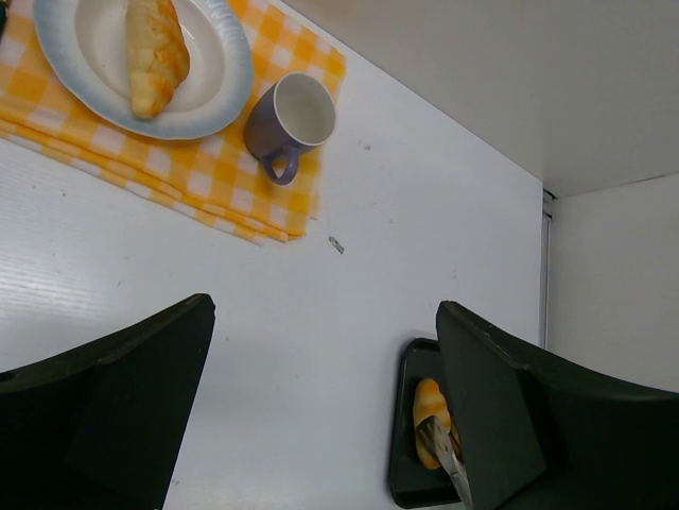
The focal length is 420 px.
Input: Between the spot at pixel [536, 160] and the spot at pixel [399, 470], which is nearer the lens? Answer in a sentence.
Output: The nearer one is the spot at pixel [399, 470].
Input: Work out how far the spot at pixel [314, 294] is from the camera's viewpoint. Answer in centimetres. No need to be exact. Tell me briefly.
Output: 56 centimeters from the camera.
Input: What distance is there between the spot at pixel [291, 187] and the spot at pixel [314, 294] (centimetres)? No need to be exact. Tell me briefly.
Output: Roughly 14 centimeters.
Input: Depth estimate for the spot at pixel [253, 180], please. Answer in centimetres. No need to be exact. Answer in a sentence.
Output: The depth is 51 centimeters.
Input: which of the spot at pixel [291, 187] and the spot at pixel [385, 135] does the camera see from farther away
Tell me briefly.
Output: Farther: the spot at pixel [385, 135]
